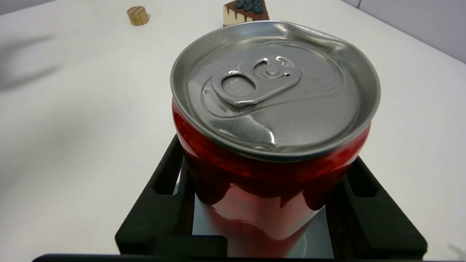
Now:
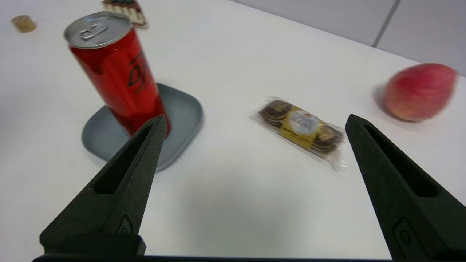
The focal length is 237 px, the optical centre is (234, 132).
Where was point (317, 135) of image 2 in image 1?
out of view
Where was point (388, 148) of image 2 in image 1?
on the gripper
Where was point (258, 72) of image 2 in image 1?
[431, 171]
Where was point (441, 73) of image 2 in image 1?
out of view
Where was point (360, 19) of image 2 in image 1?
out of view
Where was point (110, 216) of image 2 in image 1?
on the gripper
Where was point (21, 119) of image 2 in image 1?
[98, 148]
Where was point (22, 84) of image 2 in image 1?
[113, 95]
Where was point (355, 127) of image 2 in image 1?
on the gripper
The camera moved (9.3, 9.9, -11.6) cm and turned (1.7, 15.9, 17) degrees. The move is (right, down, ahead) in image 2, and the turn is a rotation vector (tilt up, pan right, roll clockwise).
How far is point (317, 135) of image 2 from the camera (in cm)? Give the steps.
Same point in image 1: out of view, so can't triangulate
Estimated depth ≈ 28.3 cm
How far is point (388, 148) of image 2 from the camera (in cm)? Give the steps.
Same point in image 1: it moves with the camera, so can't triangulate
Estimated depth ≈ 9.2 cm
